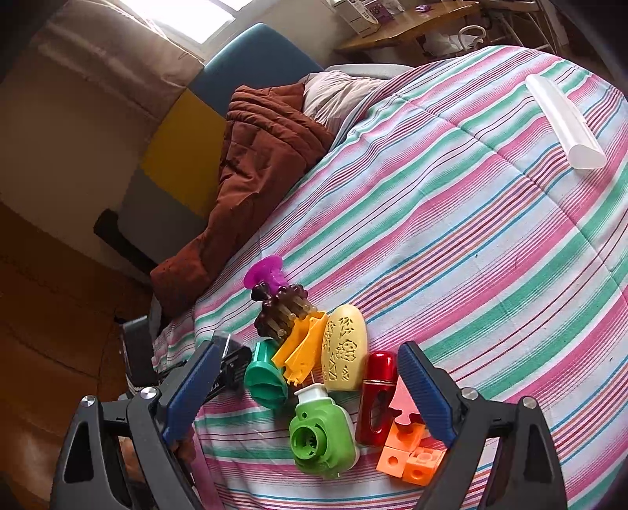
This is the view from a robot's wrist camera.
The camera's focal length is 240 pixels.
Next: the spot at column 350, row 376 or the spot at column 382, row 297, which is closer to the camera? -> spot at column 350, row 376
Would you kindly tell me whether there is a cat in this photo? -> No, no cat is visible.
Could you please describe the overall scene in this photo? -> A gripper with two dark jaws is held over a bed or similar surface covered with a striped cloth in pink, green, blue and white. A cluster of small colourful objects lies between the jaws, and a whitish translucent tube lies apart near the right edge. Behind are a brown quilted cover, a blue and yellow panel, a window and a wooden table.
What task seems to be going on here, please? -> Apparently picking up or sorting small objects.
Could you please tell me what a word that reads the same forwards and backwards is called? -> It is called a palindrome.
